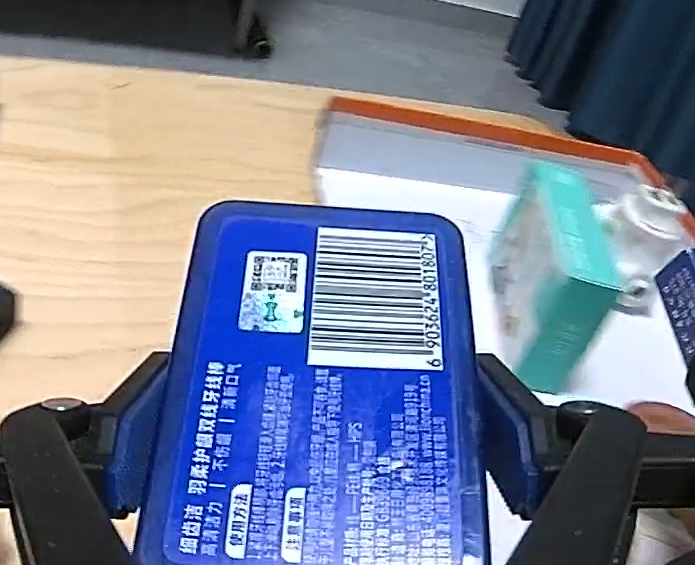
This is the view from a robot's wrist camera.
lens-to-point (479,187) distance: 46.5cm
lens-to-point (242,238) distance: 14.5cm
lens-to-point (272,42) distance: 141.8cm
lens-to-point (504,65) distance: 178.2cm
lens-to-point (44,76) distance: 44.1cm
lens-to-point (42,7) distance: 133.4cm
